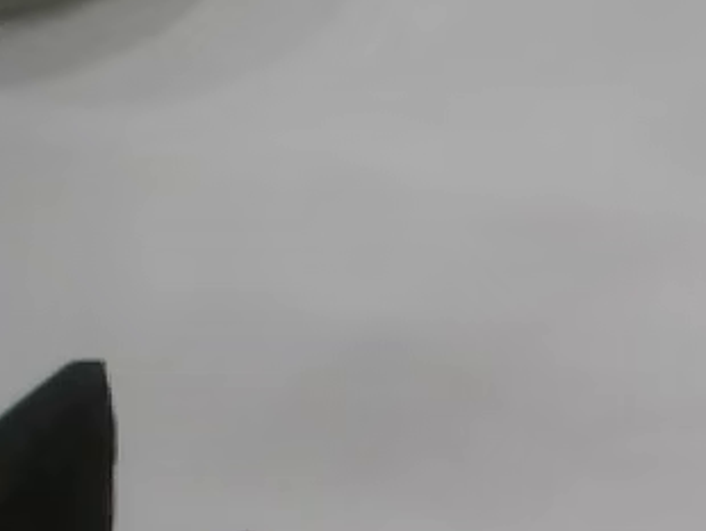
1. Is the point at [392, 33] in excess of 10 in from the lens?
yes
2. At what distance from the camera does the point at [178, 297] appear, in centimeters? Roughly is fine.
37
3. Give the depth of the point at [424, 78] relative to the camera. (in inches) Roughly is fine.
16
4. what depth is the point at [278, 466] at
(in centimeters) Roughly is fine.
34
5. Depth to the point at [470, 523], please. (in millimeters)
325
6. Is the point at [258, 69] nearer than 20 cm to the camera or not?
no
